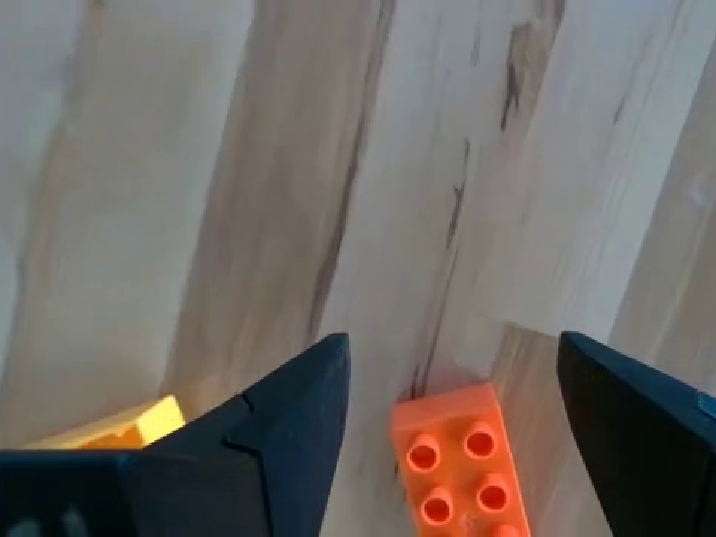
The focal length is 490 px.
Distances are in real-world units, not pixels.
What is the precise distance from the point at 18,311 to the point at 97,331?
26 mm

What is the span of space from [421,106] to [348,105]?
22mm

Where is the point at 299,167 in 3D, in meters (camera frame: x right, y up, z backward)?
(-0.017, 0.030, -0.149)

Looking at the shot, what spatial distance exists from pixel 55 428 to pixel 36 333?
1.26 inches

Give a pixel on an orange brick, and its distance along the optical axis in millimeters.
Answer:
[460, 463], 126 millimeters

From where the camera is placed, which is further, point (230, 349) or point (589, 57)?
point (230, 349)

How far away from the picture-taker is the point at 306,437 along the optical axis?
0.247ft

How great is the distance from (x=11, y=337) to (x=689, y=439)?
7.40 inches

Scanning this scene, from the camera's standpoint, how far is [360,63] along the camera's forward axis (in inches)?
5.64

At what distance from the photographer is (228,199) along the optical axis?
6.01 inches

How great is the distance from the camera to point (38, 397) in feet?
0.551

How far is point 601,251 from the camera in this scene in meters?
0.140

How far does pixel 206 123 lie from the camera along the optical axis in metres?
0.151

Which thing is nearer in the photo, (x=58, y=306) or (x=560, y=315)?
(x=560, y=315)

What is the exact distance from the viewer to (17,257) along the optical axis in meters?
0.163

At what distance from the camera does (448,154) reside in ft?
0.468

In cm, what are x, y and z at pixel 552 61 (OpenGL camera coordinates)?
(5.7, 6.1, -13.6)
